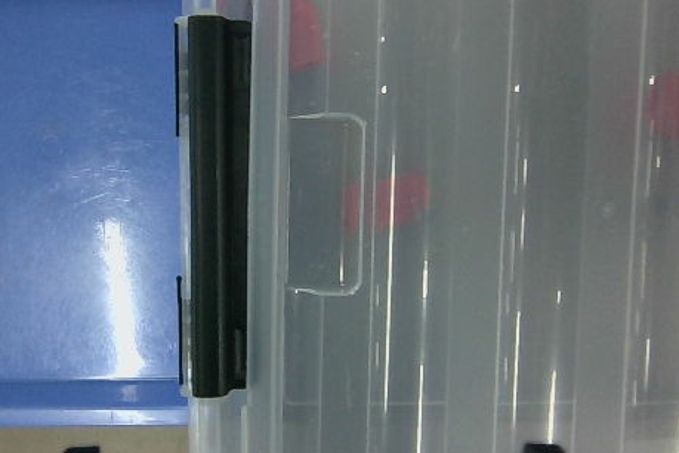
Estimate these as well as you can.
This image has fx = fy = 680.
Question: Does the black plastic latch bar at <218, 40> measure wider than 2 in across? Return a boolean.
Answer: false

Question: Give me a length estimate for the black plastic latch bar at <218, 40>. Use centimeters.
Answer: 17.6 cm

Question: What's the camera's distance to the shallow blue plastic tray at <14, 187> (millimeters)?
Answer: 490 mm

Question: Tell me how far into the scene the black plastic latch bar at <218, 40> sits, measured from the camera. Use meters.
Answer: 0.314 m

